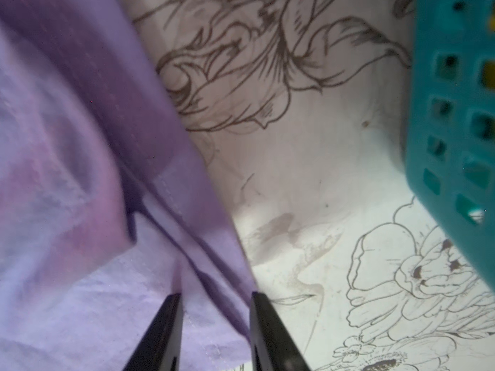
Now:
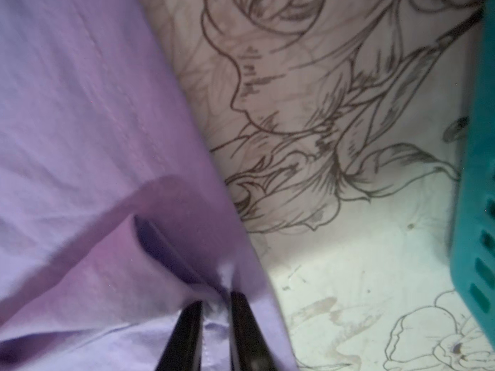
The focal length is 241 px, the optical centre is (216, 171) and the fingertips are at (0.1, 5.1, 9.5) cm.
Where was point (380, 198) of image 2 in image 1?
[332, 87]
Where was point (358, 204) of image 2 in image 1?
[309, 96]
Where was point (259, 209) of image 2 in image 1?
[202, 100]
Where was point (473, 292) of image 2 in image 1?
[426, 178]
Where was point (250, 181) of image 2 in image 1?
[189, 61]
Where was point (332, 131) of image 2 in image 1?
out of view
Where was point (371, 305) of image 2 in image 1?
[330, 222]
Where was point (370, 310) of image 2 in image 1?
[329, 229]
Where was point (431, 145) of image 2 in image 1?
[381, 21]
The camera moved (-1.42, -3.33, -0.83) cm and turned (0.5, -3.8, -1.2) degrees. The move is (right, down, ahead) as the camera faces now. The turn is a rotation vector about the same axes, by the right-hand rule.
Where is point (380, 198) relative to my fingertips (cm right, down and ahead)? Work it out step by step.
Match in image 1: (332, 87)
Lens distortion: small
With the camera's turn undone = (332, 87) rotated by (-0.5, 3.8, 1.2) degrees = (354, 89)
Shift in y = 89 - 198 = -109 px
Pixels from centre = 89 - 171 = -82 px
Depth = (focal length * move down - pixels from centre * move ahead) / shift = (241 * (-3.33) - (-82) * (-0.83)) / (-109) = (-802.53 - 68.06) / (-109) = -870.59 / (-109) = 8.0 cm
Right of the camera = (x - centre x) * depth / focal length = (380 - 216) * 8.0 / 241 = 5.4 cm
Down from the camera = (y - centre y) * depth / focal length = (198 - 171) * 8.0 / 241 = 0.9 cm
Offset = (right, down, depth) - fingertips = (5.4, 0.9, 8.0) - (0.1, 5.1, 9.5) = (5.3, -4.2, -1.5) cm
Between the fingers? no
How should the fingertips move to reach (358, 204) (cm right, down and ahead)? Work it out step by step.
Match in image 1: (309, 96)
Lens distortion: small
With the camera's turn undone = (309, 96) rotated by (-0.5, 3.8, 1.2) degrees = (329, 98)
Shift in y = 98 - 204 = -106 px
Pixels from centre = 98 - 171 = -73 px
Depth = (focal length * move down - pixels from centre * move ahead) / shift = (241 * (-3.33) - (-73) * (-0.83)) / (-106) = (-802.53 - 60.59) / (-106) = -863.12 / (-106) = 8.1 cm
Right of the camera = (x - centre x) * depth / focal length = (358 - 216) * 8.1 / 241 = 4.8 cm
Down from the camera = (y - centre y) * depth / focal length = (204 - 171) * 8.1 / 241 = 1.1 cm
Offset = (right, down, depth) - fingertips = (4.8, 1.1, 8.1) - (0.1, 5.1, 9.5) = (4.7, -4.0, -1.4) cm
Between the fingers? no
